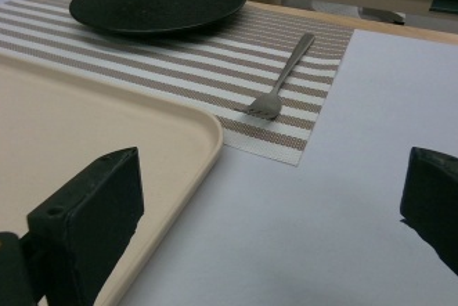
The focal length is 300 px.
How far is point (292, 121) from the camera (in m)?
0.23
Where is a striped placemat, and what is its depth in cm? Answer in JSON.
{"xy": [211, 67], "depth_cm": 28.5}
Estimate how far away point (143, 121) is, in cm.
22.2
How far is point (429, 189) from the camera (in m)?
0.09
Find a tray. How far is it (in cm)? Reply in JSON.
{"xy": [42, 118], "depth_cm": 22.3}
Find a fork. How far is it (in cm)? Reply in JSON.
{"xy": [263, 108], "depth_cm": 23.6}
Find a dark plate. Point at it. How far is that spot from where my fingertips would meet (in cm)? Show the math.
Where the fingertips would meet: pixel (268, 157), depth ≈ 11.2 cm
Dark plate: pixel (152, 3), depth ≈ 38.7 cm
Ahead = object depth - fingertip depth = 38.7 - 11.2 = 27.5 cm
Right of the fingertips ≈ -12.7 cm
Down from the fingertips ≈ -18.2 cm
Total distance = √(ahead² + right² + down²) = √(27.5² + (-12.7)² + (-18.2)²) = 35.3 cm
